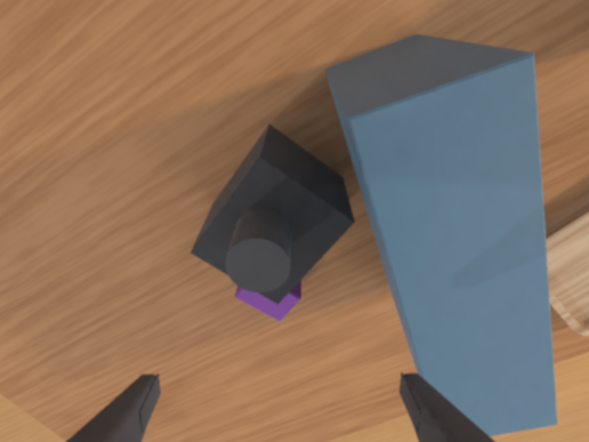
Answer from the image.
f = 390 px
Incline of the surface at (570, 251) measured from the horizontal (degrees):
0
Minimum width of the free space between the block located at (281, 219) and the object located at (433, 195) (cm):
0.9
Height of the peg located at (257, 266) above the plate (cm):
3.4
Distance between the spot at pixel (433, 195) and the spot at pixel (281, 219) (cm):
8.8
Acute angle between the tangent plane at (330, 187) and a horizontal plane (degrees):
90
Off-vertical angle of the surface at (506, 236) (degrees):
90
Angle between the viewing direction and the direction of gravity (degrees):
28
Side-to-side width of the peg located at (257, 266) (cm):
3.1
